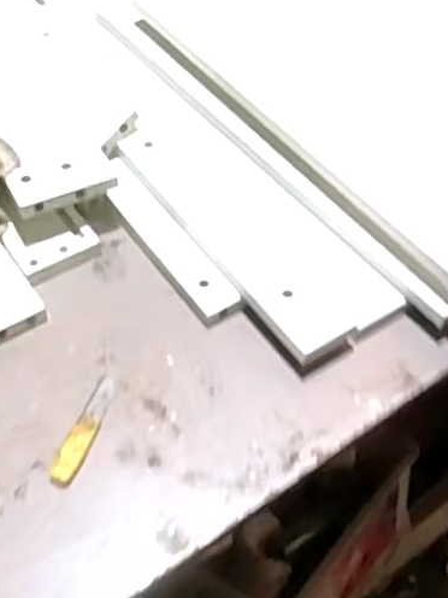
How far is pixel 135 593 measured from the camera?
569mm

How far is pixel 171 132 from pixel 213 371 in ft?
0.940

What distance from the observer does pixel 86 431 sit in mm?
644

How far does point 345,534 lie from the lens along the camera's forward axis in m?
0.940

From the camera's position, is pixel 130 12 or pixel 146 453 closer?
pixel 146 453

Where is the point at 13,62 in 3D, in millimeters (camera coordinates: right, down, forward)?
(-246, -277, 900)

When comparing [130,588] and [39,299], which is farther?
[39,299]

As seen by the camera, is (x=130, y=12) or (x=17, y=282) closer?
(x=17, y=282)

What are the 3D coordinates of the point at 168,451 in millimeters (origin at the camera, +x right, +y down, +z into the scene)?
(-47, 126, 637)

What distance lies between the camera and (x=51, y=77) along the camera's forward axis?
0.882m

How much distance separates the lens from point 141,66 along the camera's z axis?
89.3 centimetres

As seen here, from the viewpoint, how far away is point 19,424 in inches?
25.74

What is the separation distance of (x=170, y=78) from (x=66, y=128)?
0.452ft

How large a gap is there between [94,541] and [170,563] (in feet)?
0.204

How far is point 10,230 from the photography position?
29.96 inches

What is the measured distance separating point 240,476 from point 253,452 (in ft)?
0.080

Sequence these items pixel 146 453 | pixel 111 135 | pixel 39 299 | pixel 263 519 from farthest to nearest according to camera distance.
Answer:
pixel 263 519
pixel 111 135
pixel 39 299
pixel 146 453

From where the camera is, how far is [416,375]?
69.1cm

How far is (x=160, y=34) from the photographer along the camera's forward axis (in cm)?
92.3

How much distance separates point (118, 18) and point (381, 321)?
0.526 meters

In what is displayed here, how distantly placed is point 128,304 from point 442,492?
2.234 feet

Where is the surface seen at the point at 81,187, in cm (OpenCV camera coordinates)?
(-13.8, -10.7, 74.2)

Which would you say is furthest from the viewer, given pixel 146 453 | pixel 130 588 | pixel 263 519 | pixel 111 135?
pixel 263 519
